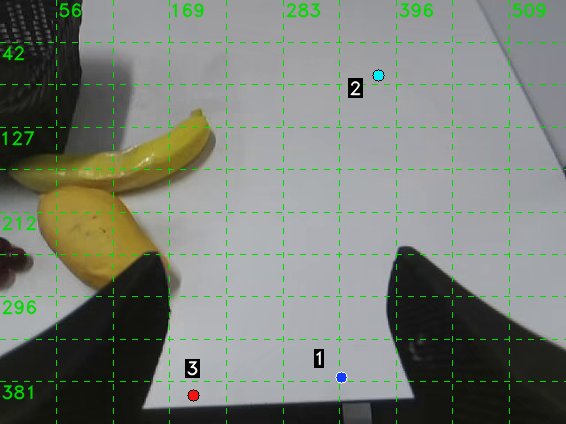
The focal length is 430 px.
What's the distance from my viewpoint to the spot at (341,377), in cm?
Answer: roughly 31.7 cm
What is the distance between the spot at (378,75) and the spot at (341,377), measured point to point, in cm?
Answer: roughly 33.0 cm
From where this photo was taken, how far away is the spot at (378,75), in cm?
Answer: roughly 49.6 cm
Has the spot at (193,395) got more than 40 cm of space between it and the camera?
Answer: nope
